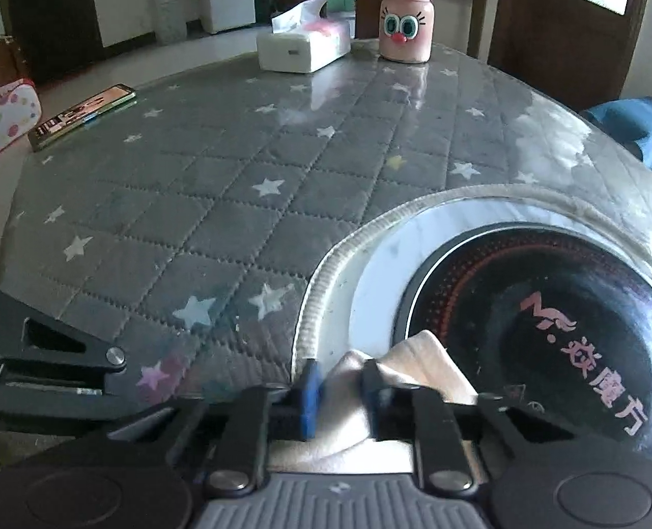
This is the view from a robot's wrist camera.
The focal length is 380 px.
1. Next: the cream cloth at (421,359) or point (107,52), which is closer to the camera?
The cream cloth at (421,359)
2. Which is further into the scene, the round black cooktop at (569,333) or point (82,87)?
Point (82,87)
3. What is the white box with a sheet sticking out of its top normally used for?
It is used to hold and dispense tissues.
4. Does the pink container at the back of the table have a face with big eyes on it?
Yes, it does.
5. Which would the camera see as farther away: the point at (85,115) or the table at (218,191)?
The point at (85,115)
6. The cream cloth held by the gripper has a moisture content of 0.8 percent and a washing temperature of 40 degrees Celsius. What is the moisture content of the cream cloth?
The moisture content of the cream cloth is 0.8 percent.
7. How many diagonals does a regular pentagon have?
A regular pentagon has five diagonals.
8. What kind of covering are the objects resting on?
A grey quilted star-patterned table cover
